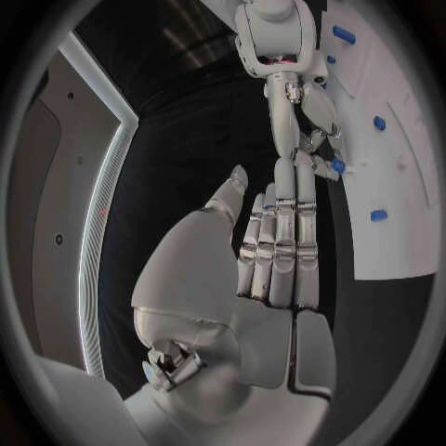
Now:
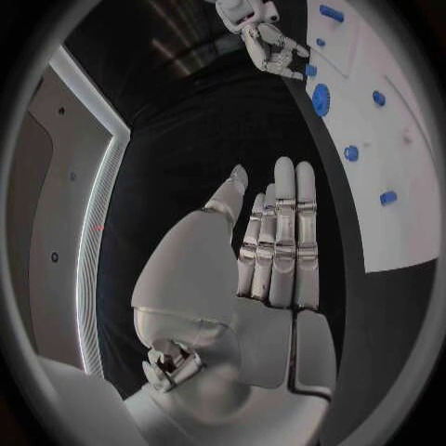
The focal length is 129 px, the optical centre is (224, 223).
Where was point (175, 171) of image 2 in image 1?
[182, 162]
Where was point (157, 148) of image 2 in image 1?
[165, 138]
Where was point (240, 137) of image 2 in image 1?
[247, 134]
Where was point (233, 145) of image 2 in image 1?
[241, 142]
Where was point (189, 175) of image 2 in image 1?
[195, 167]
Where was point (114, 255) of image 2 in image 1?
[119, 240]
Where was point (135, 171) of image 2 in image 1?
[142, 159]
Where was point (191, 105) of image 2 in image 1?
[201, 98]
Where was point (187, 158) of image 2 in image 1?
[194, 151]
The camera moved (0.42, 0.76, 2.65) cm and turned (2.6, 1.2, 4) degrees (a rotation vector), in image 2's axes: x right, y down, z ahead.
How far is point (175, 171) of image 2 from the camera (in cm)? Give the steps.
In image 1: (182, 162)
Lens distortion: too large to triangulate
Depth ~ 86.8 cm
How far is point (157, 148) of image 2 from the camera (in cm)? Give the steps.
In image 1: (165, 138)
Lens distortion: too large to triangulate
Depth ~ 102.9 cm
